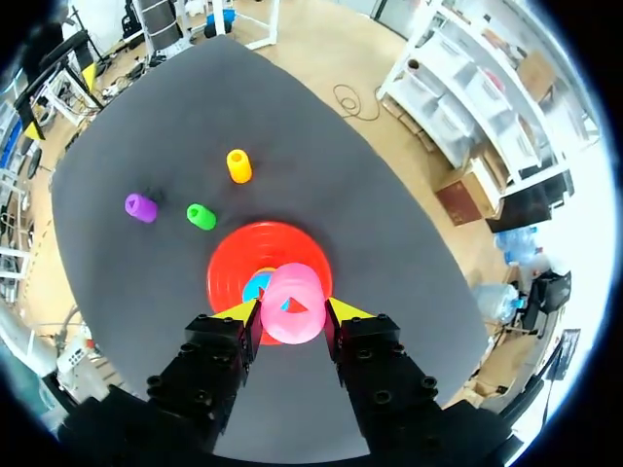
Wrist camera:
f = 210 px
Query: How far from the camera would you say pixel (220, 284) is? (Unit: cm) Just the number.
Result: 25.5
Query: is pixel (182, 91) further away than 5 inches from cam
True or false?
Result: true
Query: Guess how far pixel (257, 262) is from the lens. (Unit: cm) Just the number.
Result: 26.6
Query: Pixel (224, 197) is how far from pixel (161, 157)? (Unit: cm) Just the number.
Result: 15.7
